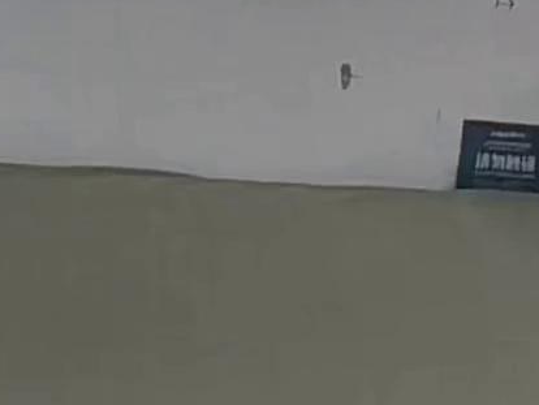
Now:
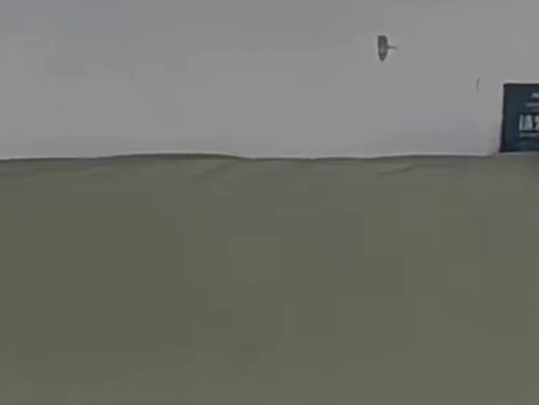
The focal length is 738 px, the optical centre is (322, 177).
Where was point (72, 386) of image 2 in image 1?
[22, 404]
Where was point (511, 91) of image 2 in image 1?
[470, 128]
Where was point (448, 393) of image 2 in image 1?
out of view
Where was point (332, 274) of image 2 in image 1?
[288, 303]
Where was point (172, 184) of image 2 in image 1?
[126, 199]
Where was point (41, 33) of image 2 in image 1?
[2, 35]
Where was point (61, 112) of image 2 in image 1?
[17, 117]
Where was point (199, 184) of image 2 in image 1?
[154, 201]
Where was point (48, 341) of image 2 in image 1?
out of view
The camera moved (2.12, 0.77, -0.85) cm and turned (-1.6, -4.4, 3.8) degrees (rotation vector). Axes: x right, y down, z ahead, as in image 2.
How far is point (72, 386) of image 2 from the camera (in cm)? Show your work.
In image 1: (22, 404)
Lens distortion: too large to triangulate
Depth ≈ 57.1 cm
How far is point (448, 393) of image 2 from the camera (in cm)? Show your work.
In image 1: out of view, so can't triangulate
Depth ≈ 57.6 cm
